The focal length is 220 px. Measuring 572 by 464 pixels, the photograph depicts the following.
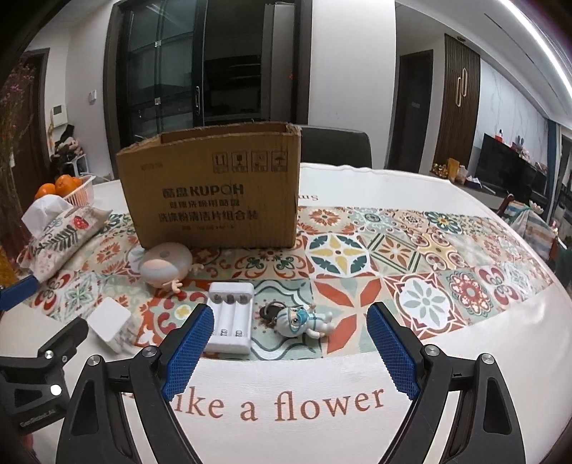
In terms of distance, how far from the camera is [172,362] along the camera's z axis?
0.07 metres

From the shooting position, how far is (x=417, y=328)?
0.630 ft

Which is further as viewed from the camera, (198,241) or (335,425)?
(198,241)

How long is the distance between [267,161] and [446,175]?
8.810ft

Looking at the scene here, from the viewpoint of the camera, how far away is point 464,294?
0.23m

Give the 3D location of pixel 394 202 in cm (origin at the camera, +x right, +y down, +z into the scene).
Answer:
(23.7, -9.8, 44.8)

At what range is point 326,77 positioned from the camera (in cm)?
108.4

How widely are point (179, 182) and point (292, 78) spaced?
4.903 feet

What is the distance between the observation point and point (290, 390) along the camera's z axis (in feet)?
0.48

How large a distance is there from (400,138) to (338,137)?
2937 millimetres

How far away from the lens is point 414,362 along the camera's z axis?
2.46 inches

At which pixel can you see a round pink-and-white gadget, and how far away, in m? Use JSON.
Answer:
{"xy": [165, 263], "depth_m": 0.219}

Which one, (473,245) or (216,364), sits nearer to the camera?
(216,364)

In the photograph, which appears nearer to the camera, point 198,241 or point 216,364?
point 216,364

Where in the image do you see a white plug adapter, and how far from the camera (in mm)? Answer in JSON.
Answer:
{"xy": [112, 323], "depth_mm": 154}

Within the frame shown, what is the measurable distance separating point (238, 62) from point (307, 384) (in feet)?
12.05

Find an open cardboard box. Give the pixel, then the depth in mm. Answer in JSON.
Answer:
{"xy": [215, 193], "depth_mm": 238}

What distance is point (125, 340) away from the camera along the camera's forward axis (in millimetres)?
158

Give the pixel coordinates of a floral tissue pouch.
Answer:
(57, 239)

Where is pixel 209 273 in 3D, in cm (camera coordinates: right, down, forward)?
(-9.7, 3.3, 25.4)

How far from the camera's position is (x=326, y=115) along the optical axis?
1.25m

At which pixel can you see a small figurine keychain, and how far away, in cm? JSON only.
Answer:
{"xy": [300, 321], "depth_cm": 17.8}

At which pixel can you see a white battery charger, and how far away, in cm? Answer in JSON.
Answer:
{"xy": [231, 318], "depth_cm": 19.6}
